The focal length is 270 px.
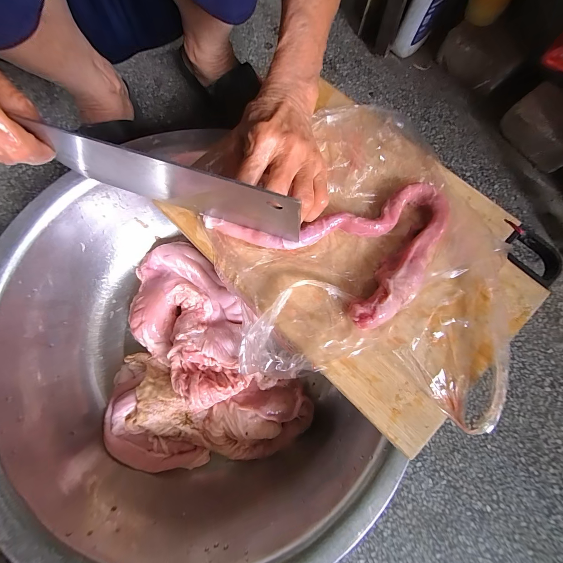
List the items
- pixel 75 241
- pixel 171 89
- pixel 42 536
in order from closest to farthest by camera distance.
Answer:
1. pixel 42 536
2. pixel 75 241
3. pixel 171 89

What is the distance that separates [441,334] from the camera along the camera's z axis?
22.5cm

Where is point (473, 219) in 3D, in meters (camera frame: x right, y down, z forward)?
(0.167, -0.054, 0.234)

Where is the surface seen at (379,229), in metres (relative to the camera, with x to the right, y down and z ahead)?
(0.089, -0.047, 0.244)

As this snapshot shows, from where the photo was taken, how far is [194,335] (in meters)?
0.319

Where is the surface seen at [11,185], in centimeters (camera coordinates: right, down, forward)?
(-42.7, -15.2, 42.6)

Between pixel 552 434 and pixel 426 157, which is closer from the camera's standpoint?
pixel 426 157

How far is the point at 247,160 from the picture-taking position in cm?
20.8

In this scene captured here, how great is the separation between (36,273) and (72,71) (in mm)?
226

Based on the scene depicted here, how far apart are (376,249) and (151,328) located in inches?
10.95

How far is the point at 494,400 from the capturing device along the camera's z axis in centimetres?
20.8

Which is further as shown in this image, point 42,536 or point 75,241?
point 75,241

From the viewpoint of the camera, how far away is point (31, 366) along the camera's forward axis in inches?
11.36

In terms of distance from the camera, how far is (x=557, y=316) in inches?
15.05

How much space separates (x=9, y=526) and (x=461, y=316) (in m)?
0.408

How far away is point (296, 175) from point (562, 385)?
454 mm

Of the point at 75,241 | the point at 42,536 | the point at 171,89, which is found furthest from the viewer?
the point at 171,89

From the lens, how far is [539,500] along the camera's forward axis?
0.331 meters

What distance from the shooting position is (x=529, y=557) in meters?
0.317

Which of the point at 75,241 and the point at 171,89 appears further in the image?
the point at 171,89

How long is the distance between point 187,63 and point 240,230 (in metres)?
0.360

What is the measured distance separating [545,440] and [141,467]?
1.641ft

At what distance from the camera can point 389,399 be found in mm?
223
